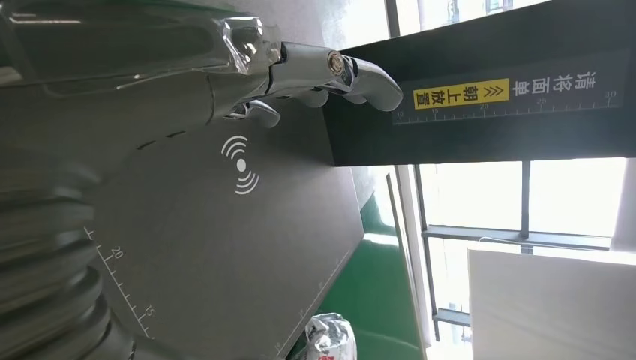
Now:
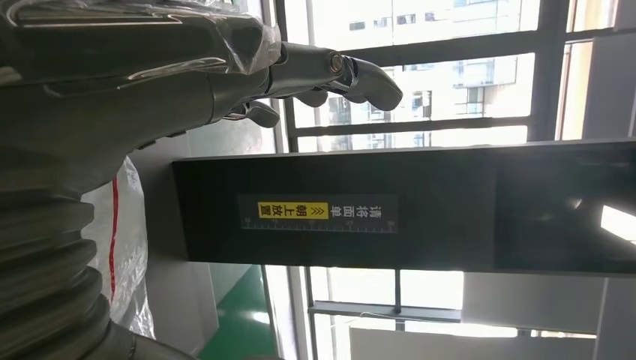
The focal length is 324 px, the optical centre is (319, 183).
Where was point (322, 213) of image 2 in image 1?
[500, 93]
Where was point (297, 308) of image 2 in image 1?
[410, 232]
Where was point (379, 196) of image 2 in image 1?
[592, 57]
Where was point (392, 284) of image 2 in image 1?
[518, 206]
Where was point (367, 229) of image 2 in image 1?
[568, 106]
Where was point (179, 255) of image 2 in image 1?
[326, 160]
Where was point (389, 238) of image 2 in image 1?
[604, 116]
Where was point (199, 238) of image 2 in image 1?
[344, 142]
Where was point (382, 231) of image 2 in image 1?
[593, 107]
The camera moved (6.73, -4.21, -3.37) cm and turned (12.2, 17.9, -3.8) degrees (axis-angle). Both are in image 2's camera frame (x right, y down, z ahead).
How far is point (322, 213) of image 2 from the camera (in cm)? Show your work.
Match in image 1: (500, 93)
Lens distortion: small
With the camera's turn undone = (500, 93) rotated by (-12.2, -17.9, 3.8) degrees = (383, 178)
Disparity in x = 383 - 322 = 61 px
Pixels from centre = 383 - 319 = 64 px
Depth = (focal length × move right - pixels from centre × move ahead) / disparity = (324 × 6.73 - 64 × (-3.37)) / 61 = (2180.52 - (-215.68)) / 61 = 2396.2 / 61 = 39.3 cm
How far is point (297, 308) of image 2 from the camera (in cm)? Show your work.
Match in image 1: (410, 232)
Lens distortion: small
With the camera's turn undone = (410, 232) rotated by (-12.2, -17.9, 3.8) degrees = (303, 306)
Disparity in x = 303 - 297 = 6 px, too small to triangulate
Depth ≈ 357.6 cm
